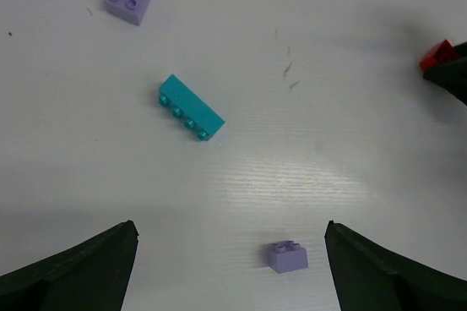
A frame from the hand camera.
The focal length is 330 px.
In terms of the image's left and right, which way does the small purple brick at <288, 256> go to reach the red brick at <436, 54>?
right

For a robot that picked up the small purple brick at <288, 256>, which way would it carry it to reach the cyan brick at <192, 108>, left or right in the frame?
left

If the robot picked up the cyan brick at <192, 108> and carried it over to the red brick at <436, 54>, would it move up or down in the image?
up

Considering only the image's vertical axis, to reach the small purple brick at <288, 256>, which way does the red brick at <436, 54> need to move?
down

